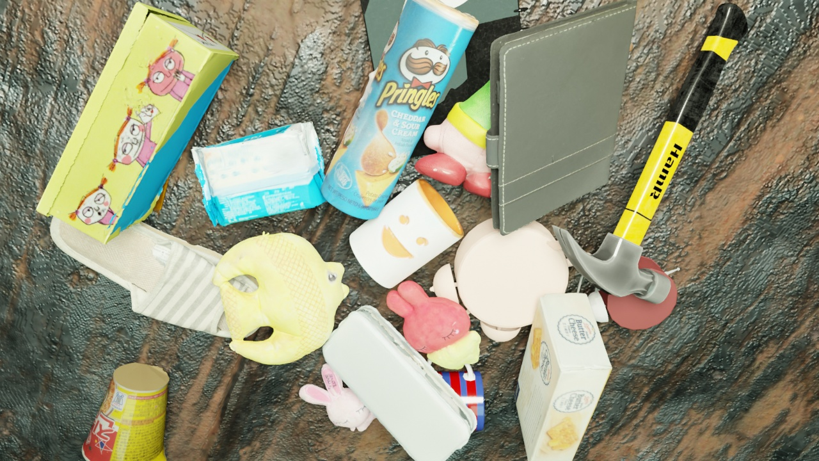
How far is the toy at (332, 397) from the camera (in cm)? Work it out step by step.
Endpoints: (321, 368), (373, 420)
Real size ≈ 9.8 cm
Apparent size = √((373 - 321)² + (420 - 368)²) = 74 px
Focal length ≈ 590 px
Distance from the camera = focal length · real size / apparent size = 590 · 9.8 / 74 = 78.1 cm
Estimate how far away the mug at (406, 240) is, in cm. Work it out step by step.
Endpoints: (360, 266), (447, 203)
Real size ≈ 12.2 cm
Apparent size = √((447 - 360)² + (266 - 203)²) = 107 px
Distance from the camera = focal length · real size / apparent size = 590 · 12.2 / 107 = 67.3 cm
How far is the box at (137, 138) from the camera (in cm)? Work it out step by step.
Endpoints: (191, 22), (84, 233)
Real size ≈ 23.7 cm
Apparent size = √((191 - 84)² + (233 - 22)²) = 237 px
Distance from the camera = focal length · real size / apparent size = 590 · 23.7 / 237 = 59.0 cm
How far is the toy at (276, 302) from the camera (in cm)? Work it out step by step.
Endpoints: (214, 284), (346, 285)
Real size ≈ 15.8 cm
Apparent size = √((346 - 214)² + (285 - 284)²) = 132 px
Distance from the camera = focal length · real size / apparent size = 590 · 15.8 / 132 = 70.6 cm
